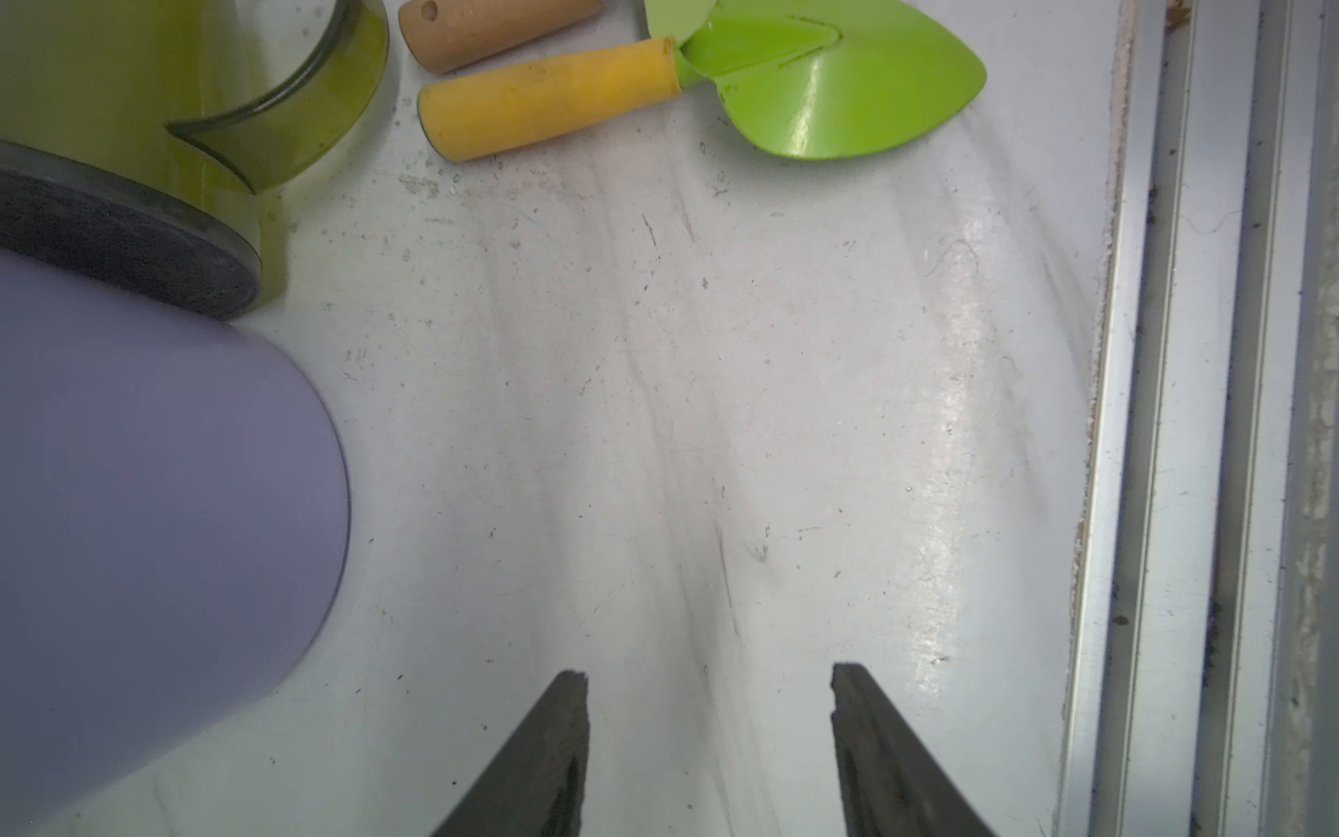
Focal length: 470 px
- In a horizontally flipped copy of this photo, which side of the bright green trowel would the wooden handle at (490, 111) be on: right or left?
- Right.
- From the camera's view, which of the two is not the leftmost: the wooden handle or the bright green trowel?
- The bright green trowel.
